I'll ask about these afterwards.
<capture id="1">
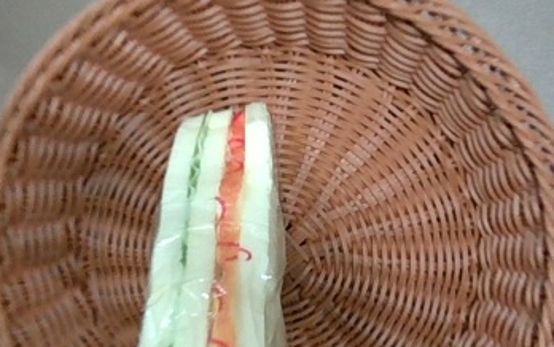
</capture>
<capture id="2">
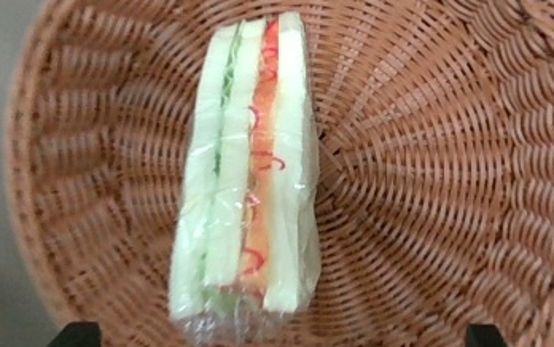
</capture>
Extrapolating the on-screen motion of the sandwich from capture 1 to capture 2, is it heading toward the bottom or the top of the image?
The top
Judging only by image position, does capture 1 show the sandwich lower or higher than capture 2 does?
Lower
